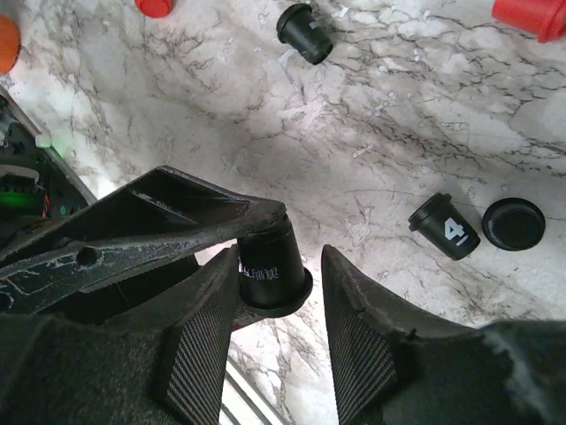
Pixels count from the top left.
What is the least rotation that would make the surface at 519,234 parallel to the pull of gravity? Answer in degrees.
87
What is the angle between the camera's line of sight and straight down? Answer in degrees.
26
